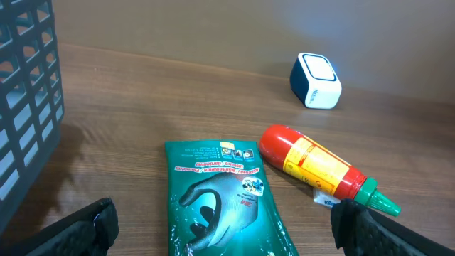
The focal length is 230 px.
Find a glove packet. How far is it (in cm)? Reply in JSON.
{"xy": [225, 220], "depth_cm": 24.6}
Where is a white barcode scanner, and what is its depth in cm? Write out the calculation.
Location: (315, 82)
Opposite edges: (290, 80), (338, 80)
Apparent size = 338 - 290 = 48 px
Actual size ≈ 11.0 cm
Depth = focal length · actual size / apparent size = 230 · 11.0 / 48 = 52.7 cm
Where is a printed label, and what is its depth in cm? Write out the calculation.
Location: (311, 164)
Opposite edges: (290, 150), (340, 181)
Apparent size = √((340 - 290)² + (181 - 150)²) = 59 px
Actual size ≈ 7.2 cm
Depth = focal length · actual size / apparent size = 230 · 7.2 / 59 = 28.1 cm
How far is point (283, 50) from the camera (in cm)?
60.0
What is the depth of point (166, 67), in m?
0.549
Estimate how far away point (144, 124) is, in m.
0.372
